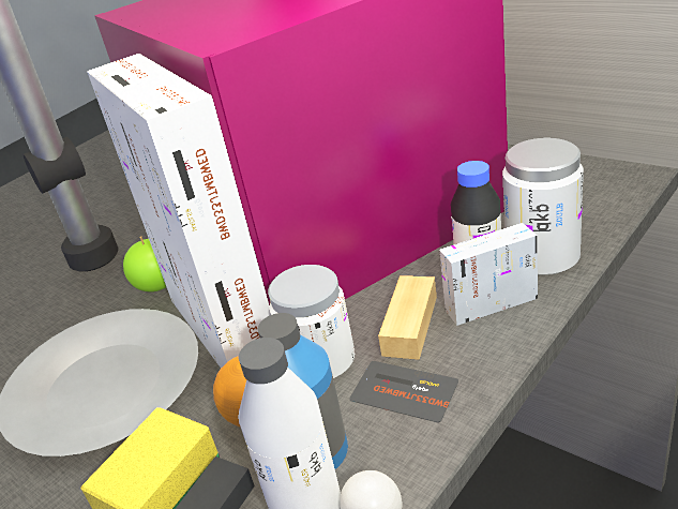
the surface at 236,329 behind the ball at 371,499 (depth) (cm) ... 14.2
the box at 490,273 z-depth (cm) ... 66.9
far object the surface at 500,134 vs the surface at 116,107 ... surface at 500,134
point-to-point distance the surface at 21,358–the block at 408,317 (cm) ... 43.8
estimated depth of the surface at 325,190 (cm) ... 67.9
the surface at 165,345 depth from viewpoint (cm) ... 72.0
